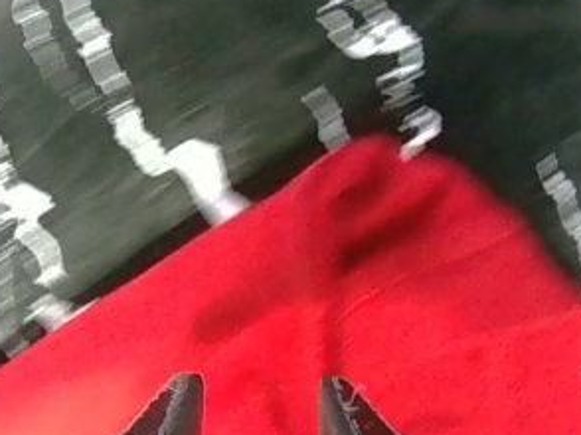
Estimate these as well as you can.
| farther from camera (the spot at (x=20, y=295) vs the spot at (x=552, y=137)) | the spot at (x=20, y=295) |
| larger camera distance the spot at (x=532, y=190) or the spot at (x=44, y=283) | the spot at (x=44, y=283) |
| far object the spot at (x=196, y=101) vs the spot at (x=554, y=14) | the spot at (x=196, y=101) |
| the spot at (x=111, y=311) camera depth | 19.3 cm |
